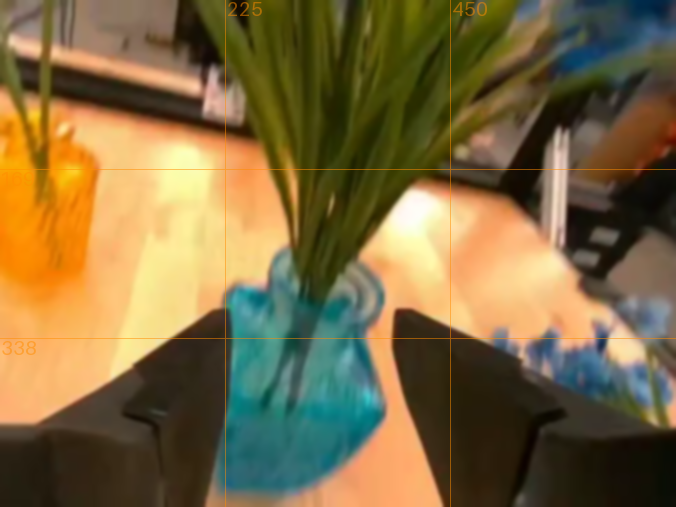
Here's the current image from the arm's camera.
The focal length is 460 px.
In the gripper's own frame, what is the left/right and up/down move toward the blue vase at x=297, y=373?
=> 0.000 meters to the left, then 0.049 meters down.
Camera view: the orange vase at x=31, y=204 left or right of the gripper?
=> Left.
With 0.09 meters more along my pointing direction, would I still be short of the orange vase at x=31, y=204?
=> Yes.
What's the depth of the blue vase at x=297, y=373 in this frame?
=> 0.180 meters.
